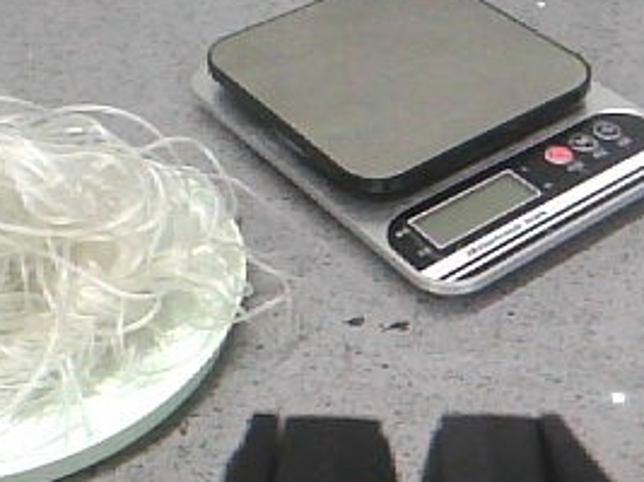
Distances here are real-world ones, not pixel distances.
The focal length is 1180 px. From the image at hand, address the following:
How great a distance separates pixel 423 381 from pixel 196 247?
10.1 centimetres

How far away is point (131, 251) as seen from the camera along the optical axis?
427mm

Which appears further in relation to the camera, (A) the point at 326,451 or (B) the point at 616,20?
(B) the point at 616,20

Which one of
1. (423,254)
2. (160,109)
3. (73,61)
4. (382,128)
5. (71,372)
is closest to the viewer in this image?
(71,372)

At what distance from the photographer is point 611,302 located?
0.458 m

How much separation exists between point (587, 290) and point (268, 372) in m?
0.130

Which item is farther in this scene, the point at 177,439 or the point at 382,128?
the point at 382,128

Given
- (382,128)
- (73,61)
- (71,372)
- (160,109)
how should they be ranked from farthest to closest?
(73,61) → (160,109) → (382,128) → (71,372)

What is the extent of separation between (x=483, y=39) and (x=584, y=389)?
0.195 metres

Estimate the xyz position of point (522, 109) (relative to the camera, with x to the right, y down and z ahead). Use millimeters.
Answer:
(86, -57, 502)

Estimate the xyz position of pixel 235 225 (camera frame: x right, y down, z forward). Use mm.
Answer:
(-35, -6, 480)

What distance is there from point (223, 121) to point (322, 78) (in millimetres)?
53

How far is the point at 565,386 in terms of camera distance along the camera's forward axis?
1.398 ft

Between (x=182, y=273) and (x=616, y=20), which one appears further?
(x=616, y=20)

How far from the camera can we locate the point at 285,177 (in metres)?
0.535

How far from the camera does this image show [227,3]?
66.9 centimetres

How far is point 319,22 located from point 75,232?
0.203 meters

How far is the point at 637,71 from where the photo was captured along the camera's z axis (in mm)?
583

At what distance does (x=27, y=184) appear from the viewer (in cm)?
41.0

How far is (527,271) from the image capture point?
475 mm

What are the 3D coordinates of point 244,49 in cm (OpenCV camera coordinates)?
(-3.6, -8.9, 55.4)

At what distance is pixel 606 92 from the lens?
533mm

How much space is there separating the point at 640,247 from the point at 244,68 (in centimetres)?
19.5
